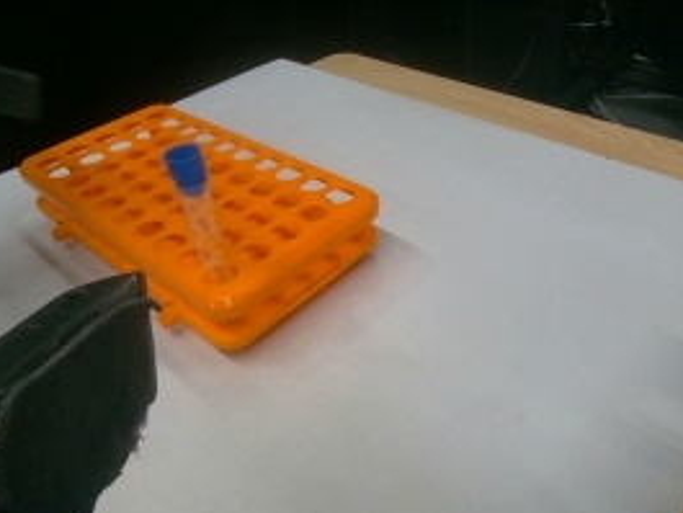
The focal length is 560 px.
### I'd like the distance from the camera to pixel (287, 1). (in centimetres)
143.4

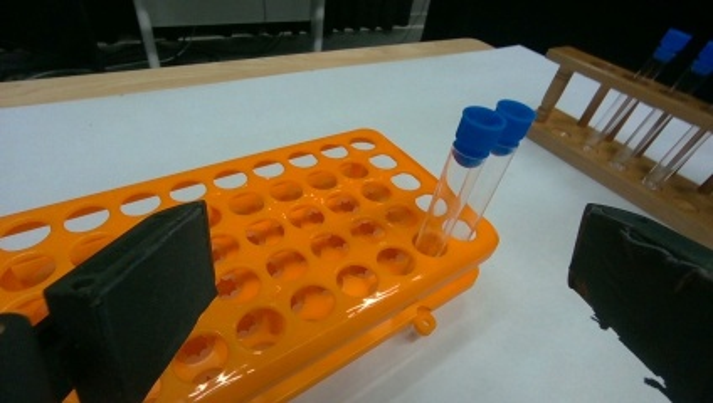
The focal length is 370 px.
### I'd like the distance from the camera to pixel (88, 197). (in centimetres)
17.5

